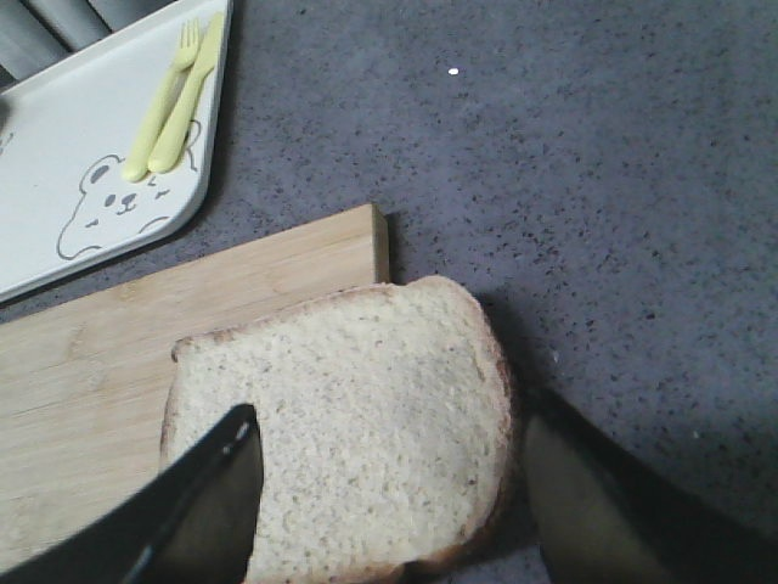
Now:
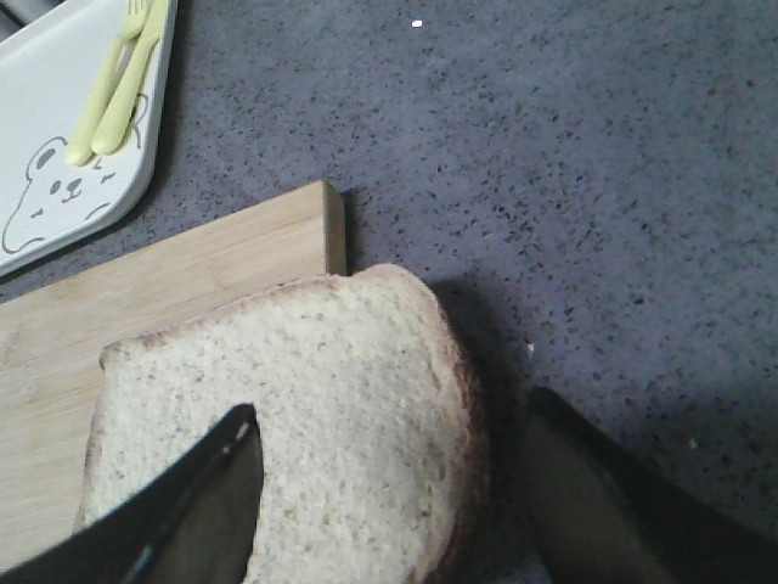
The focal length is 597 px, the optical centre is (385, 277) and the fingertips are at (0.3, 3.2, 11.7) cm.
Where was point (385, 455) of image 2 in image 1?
[437, 434]
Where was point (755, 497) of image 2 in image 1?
[748, 477]
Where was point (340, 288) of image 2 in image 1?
[394, 295]
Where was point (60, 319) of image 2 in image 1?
[123, 318]
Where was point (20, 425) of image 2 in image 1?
[86, 411]
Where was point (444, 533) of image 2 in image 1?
[490, 497]
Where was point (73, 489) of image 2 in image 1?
[142, 466]
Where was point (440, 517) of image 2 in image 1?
[486, 484]
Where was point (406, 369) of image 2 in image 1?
[454, 364]
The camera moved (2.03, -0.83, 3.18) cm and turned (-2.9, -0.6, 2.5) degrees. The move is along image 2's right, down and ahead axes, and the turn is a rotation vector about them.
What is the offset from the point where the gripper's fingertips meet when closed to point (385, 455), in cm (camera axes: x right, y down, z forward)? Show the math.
Match in image 1: (437, 434)
Lens distortion: small
Without the rotation = (437, 434) rotated by (2.9, 0.6, -2.5) degrees = (449, 400)
Disparity in x = 449 − 385 = 64 px
Pixels from centre = 449 − 385 = 64 px
Depth = (focal length × move right − pixels from centre × move ahead) ÷ disparity = (597 × 2.03 − 64 × 3.18) ÷ 64 = (1211.91 − 203.52) ÷ 64 = 1008.39 ÷ 64 = 15.8 cm
Right of the camera = (x − centre x) × depth ÷ focal length = (385 − 385) × 15.8 ÷ 597 = 0.0 cm
Down from the camera = (y − centre y) × depth ÷ focal length = (455 − 277) × 15.8 ÷ 597 = 4.7 cm
From the fingertips = (right, down, depth) − fingertips = (0.0, 4.7, 15.8) − (0.3, 3.2, 11.7) = (-0.3, 1.5, 4.1) cm
Between the fingers? no
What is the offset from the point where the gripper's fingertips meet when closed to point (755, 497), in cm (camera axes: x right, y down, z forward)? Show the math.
Match in image 1: (748, 477)
Lens distortion: small
Without the rotation = (748, 477) rotated by (2.9, 0.6, -2.5) degrees = (759, 429)
Disparity in y = 429 − 497 = -68 px
Pixels from centre = 429 − 277 = 152 px
Depth = (focal length × move down − pixels from centre × move ahead) ÷ disparity = (597 × (-0.83) − 152 × 3.18) ÷ (-68) = (-495.51 − 483.36) ÷ (-68) = -978.87 ÷ (-68) = 14.4 cm
Right of the camera ≈ 8.8 cm
Down from the camera ≈ 5.2 cm
From the fingertips = (right, down, depth) − fingertips = (8.8, 5.2, 14.4) − (0.3, 3.2, 11.7) = (8.5, 2.0, 2.7) cm
Between the fingers? no
